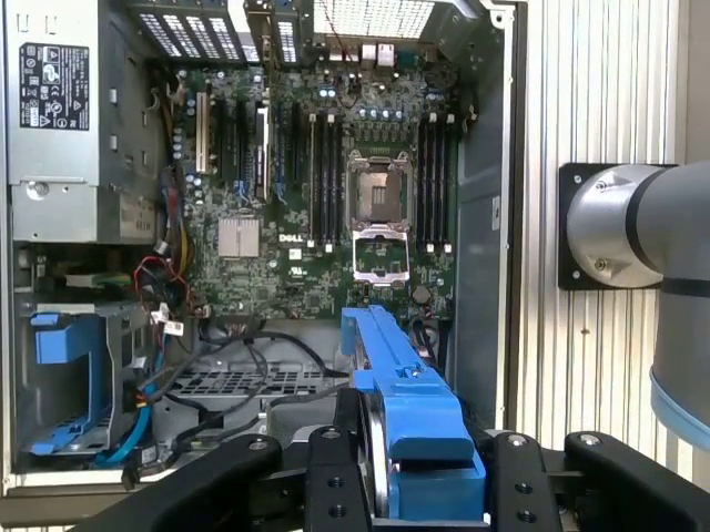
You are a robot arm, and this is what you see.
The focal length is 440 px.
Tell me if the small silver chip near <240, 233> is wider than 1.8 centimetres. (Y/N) Y
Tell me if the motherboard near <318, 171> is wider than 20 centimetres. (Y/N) Y
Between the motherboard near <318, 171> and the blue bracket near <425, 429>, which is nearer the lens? The blue bracket is nearer the lens.
